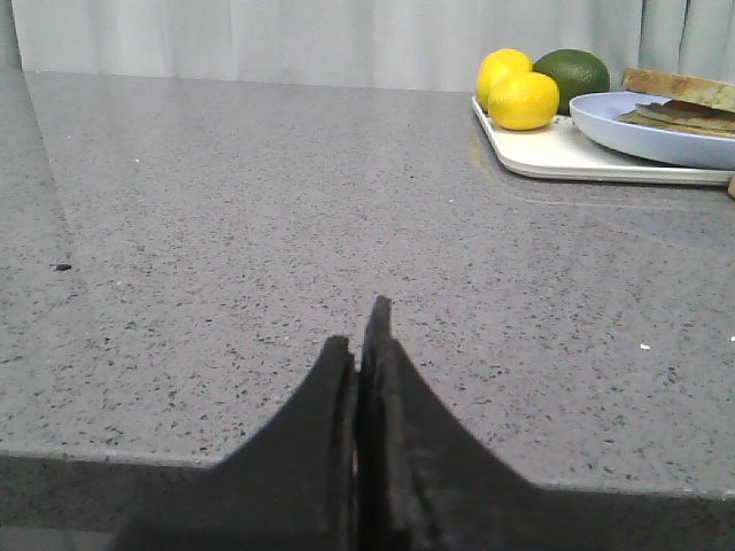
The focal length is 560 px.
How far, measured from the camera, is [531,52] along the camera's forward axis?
0.738 meters

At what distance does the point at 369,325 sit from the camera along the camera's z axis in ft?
0.442

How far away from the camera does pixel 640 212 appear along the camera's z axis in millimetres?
395

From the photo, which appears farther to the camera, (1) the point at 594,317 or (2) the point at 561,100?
(2) the point at 561,100

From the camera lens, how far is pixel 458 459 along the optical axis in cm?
7.4

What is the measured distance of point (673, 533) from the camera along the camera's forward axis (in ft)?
0.612

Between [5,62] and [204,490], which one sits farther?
[5,62]

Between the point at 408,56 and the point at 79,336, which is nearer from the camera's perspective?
the point at 79,336

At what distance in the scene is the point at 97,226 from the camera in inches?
13.64

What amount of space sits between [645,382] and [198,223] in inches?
10.36

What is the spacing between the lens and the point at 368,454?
10.1 centimetres

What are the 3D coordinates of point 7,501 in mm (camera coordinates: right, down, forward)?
(-124, 86, 194)

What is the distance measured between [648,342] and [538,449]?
0.094m

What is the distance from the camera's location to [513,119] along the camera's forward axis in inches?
21.99

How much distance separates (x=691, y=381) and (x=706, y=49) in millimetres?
656

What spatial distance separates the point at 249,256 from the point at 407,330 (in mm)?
108

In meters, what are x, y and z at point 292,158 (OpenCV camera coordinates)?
(-0.065, -0.077, 0.477)

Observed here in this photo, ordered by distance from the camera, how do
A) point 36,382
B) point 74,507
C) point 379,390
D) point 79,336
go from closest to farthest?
point 379,390
point 74,507
point 36,382
point 79,336

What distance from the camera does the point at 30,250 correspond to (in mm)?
316

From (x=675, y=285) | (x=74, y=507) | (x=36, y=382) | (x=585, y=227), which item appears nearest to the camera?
(x=74, y=507)

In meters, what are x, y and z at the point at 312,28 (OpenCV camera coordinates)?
(-0.071, -0.285, 0.727)

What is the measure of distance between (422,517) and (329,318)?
0.204 m

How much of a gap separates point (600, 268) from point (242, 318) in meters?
0.198
